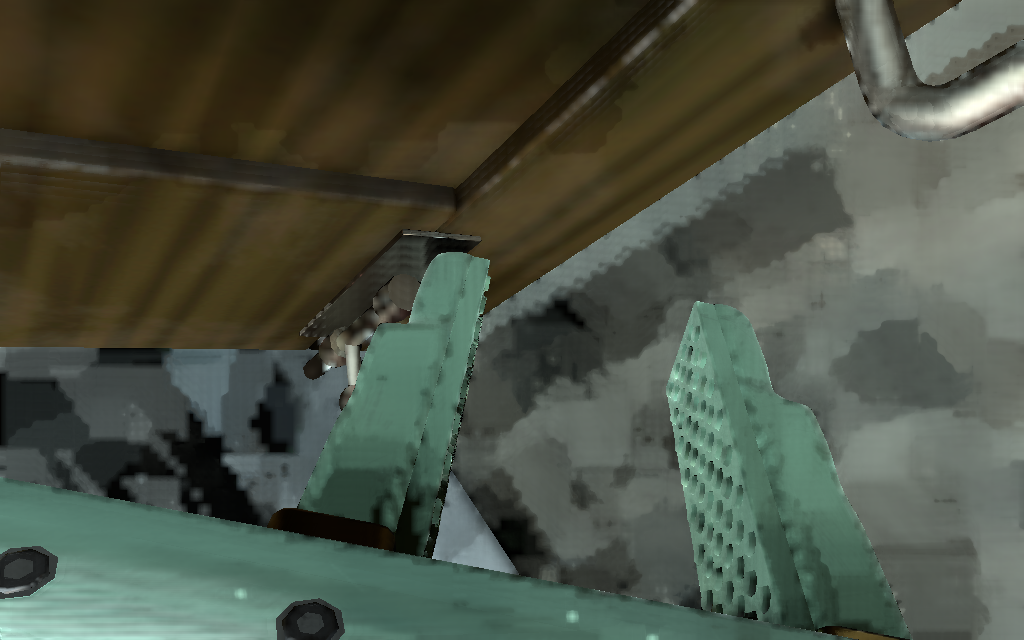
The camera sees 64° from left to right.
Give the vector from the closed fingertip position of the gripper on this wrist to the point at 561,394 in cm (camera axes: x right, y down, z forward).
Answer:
(5.4, 10.0, 95.0)

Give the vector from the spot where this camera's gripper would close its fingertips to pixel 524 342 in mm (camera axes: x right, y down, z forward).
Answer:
(4, 30, 953)

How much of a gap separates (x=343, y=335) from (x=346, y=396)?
0.98 inches

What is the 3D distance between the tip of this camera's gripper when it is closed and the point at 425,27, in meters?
0.072

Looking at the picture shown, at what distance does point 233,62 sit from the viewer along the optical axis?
6.83 inches

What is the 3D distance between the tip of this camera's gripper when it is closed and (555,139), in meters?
0.074

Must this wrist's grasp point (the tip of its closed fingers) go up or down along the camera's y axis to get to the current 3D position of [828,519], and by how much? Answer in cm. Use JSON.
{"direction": "down", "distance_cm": 2.3}

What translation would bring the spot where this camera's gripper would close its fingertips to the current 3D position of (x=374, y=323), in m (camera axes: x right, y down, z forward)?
(-0.063, 0.000, 0.144)

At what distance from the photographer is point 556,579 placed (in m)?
1.343

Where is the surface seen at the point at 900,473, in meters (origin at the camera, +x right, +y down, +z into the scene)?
(0.377, 0.149, 0.789)

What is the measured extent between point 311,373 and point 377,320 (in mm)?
76

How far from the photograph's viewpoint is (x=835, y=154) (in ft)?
2.256

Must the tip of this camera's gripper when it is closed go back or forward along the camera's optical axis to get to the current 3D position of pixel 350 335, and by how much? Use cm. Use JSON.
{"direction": "forward", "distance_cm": 16.0}

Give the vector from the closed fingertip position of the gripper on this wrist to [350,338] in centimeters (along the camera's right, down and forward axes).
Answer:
(-7.5, 0.6, 16.2)

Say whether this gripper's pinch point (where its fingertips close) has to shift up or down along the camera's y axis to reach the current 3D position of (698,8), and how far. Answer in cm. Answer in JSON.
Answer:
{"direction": "up", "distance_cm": 6.4}

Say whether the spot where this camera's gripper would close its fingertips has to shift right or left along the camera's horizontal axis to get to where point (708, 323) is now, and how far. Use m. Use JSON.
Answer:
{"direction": "right", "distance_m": 0.021}

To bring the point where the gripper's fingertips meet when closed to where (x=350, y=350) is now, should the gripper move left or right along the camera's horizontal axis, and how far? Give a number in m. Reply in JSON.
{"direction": "left", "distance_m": 0.076}

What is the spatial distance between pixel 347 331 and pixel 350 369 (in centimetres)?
1.5

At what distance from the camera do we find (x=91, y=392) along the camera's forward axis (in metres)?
1.165

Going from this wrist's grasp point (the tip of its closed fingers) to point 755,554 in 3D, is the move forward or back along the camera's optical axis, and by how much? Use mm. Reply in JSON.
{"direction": "back", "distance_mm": 57}
